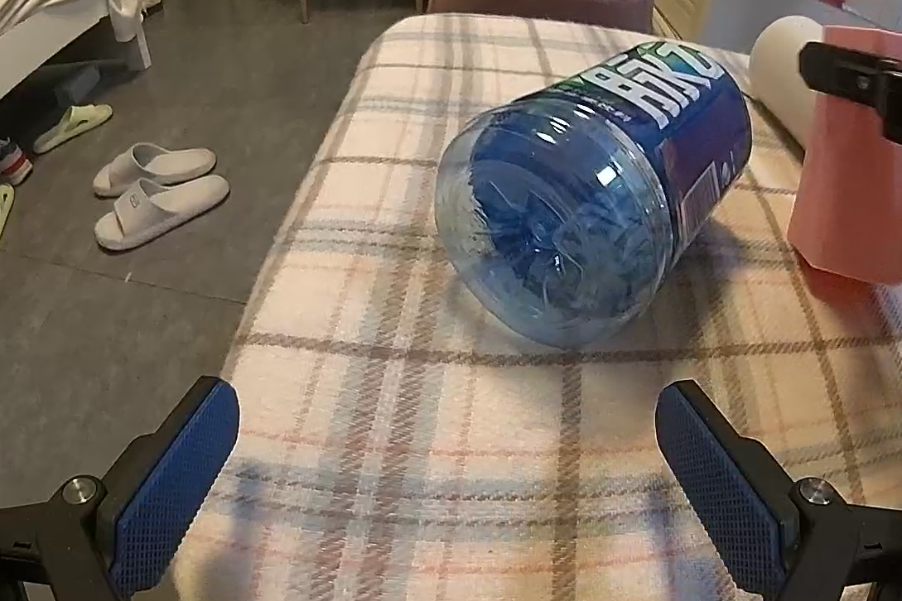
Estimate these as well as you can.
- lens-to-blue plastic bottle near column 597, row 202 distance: 11.7 cm.
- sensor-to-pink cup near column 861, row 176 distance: 14.3 cm.
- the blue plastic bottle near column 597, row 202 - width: 6.0 cm.
